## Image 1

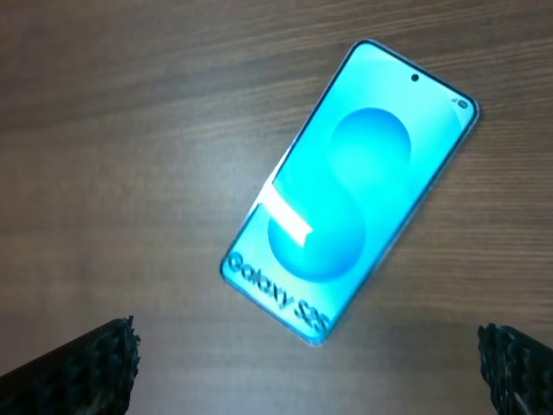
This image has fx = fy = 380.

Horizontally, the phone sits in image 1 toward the right.
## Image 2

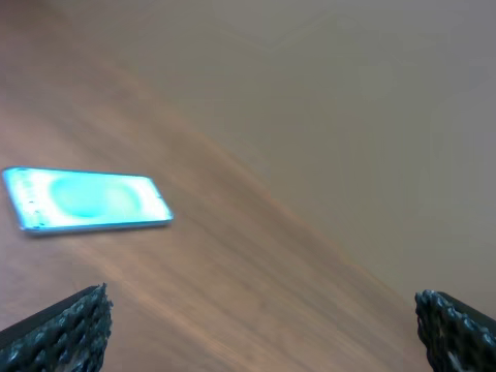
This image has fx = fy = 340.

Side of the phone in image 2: left.
